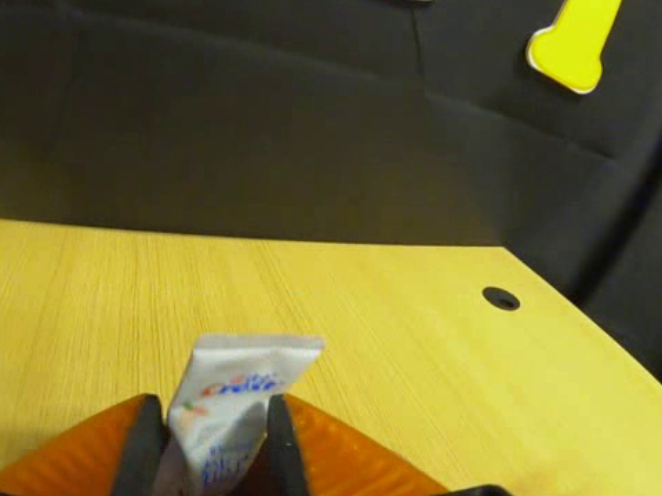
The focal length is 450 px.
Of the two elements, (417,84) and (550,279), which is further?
(550,279)

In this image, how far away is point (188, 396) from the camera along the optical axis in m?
0.129

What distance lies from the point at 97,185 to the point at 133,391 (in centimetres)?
22.5

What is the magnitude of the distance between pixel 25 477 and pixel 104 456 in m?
0.023

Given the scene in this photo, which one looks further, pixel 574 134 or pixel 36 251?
pixel 574 134

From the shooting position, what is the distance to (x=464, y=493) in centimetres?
8.1

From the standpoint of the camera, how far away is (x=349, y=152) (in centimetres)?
43.5

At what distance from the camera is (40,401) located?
0.715 ft

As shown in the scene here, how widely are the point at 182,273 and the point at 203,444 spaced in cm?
28.6

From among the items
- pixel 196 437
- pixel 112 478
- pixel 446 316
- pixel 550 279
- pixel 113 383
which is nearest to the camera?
pixel 112 478

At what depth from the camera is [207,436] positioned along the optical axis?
0.123 meters

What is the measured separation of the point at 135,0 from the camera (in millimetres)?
255

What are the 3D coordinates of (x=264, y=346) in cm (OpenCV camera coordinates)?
(-2.0, 3.6, 13.6)

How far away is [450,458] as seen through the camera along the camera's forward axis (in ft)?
0.945

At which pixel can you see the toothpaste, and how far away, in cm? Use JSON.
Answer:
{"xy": [228, 415], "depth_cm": 13.2}

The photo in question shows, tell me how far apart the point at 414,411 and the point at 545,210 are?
451mm

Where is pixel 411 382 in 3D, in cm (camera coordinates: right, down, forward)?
(7.2, 12.7, 35.2)

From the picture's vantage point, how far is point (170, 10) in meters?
0.272
